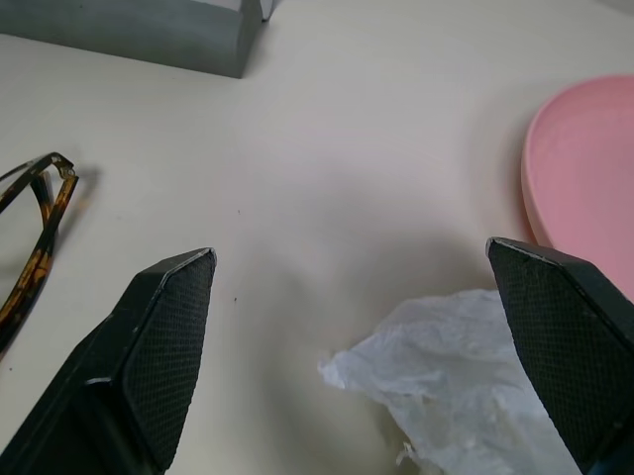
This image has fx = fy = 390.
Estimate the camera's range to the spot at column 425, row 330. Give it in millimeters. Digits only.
142

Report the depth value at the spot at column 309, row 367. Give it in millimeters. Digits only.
140

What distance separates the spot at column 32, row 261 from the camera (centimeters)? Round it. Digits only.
15

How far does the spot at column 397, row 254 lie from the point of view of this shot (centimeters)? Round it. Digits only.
17

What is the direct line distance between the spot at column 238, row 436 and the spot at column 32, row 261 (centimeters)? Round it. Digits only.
10

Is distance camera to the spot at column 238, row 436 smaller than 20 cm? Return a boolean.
true

